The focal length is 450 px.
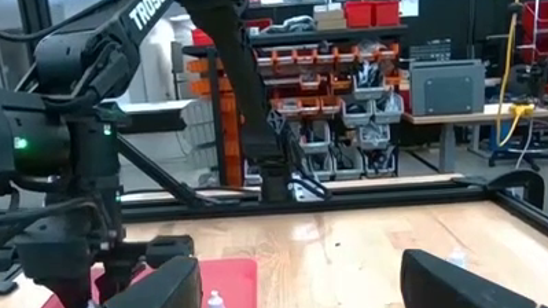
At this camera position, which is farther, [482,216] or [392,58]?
[392,58]

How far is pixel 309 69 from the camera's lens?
9.159ft

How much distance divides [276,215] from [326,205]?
0.292ft

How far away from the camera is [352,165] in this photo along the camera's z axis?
2908mm

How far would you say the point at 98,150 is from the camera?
367mm

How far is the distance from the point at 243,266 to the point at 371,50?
242.2 cm

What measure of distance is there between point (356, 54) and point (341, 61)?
9.8 centimetres

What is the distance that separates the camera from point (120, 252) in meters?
0.377

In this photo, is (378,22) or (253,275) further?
(378,22)

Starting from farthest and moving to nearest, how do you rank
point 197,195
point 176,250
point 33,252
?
point 197,195 → point 176,250 → point 33,252

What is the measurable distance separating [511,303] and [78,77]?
0.352 meters

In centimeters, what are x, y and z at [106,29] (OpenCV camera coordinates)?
(-13.8, -10.2, 37.1)

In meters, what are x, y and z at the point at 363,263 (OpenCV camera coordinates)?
(0.112, 0.138, 0.554)

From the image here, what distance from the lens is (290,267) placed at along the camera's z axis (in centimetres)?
55.6

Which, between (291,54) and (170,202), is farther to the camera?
(291,54)

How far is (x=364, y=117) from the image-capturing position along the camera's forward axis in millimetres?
2781

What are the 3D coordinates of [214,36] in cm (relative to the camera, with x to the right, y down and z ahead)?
(-8.1, -15.8, 61.4)

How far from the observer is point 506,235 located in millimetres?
617

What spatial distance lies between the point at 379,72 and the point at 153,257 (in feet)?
8.539

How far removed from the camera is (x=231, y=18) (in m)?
0.596

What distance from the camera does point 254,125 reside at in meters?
0.709

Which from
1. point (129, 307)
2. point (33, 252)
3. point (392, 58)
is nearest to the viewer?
point (129, 307)

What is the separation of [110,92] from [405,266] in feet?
1.044
